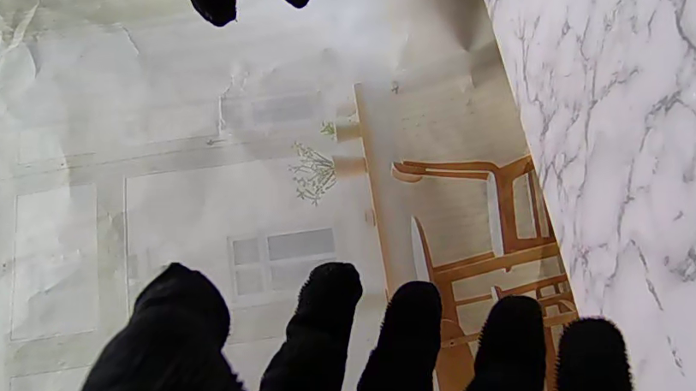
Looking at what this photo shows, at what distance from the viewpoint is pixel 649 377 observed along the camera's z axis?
30.8cm

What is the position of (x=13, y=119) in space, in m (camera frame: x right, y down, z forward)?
(-0.529, -0.119, 0.756)

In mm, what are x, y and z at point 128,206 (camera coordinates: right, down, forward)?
(-324, 18, 697)

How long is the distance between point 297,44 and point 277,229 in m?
0.307

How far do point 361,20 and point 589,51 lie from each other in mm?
467

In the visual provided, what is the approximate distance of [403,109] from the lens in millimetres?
741

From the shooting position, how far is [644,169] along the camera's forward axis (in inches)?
11.30

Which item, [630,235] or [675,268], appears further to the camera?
[630,235]

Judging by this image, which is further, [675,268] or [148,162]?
[148,162]

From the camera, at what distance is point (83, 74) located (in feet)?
2.545

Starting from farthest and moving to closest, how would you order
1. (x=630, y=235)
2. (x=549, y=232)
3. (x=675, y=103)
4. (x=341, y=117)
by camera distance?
1. (x=341, y=117)
2. (x=549, y=232)
3. (x=630, y=235)
4. (x=675, y=103)

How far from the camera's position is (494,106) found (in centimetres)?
70.4

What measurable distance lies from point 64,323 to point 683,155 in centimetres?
72.2

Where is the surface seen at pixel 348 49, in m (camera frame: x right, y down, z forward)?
(0.000, -0.228, 0.762)

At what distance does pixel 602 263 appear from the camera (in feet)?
1.186

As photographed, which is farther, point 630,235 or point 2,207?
point 2,207

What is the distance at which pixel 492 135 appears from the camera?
27.79 inches

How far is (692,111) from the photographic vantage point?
0.236 m

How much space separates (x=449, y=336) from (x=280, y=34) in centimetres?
54.1

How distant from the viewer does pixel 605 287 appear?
35.9cm

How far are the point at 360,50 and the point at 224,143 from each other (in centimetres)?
25.7

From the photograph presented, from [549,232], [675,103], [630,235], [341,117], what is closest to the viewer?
[675,103]

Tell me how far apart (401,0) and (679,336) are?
59.8 cm
